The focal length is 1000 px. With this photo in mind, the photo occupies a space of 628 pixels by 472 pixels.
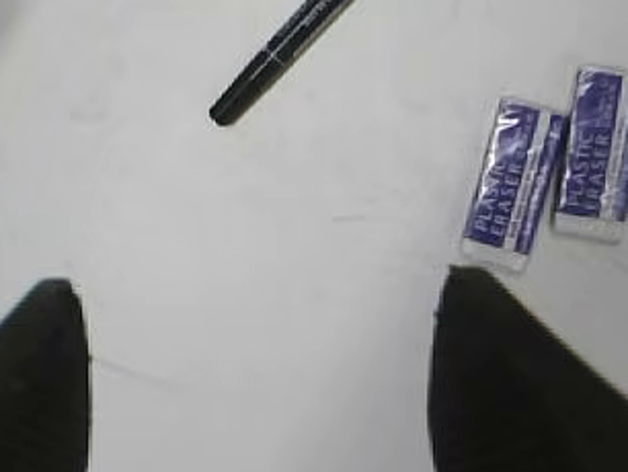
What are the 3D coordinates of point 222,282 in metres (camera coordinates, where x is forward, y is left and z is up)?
(0.326, 0.030, -0.015)

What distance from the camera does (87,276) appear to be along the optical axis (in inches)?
13.08

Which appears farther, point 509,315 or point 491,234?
point 491,234

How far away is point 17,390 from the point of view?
3.62 inches

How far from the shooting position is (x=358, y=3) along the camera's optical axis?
31.5 cm

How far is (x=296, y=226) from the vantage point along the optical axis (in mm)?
322

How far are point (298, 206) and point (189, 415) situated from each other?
0.252 ft

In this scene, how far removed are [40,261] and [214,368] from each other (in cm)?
6.8

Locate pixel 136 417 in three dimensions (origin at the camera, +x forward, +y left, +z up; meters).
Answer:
(0.334, 0.058, -0.059)

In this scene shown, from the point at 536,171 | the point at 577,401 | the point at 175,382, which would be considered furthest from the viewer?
the point at 175,382

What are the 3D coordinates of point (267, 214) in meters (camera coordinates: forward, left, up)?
(0.322, 0.015, 0.007)

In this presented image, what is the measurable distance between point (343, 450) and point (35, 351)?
237mm

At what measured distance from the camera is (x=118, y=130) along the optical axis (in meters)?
0.327

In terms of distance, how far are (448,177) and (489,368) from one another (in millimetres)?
220

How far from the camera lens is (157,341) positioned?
1.085 feet

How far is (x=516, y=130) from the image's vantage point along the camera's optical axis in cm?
30.6

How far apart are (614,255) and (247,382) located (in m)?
0.120

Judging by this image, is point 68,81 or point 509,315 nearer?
point 509,315

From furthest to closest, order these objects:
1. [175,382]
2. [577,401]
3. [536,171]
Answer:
[175,382], [536,171], [577,401]

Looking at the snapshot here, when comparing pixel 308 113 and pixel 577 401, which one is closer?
pixel 577 401

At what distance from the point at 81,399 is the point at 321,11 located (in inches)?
8.40

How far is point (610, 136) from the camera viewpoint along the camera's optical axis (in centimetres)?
30.2

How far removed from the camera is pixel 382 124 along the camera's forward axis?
1.036 feet
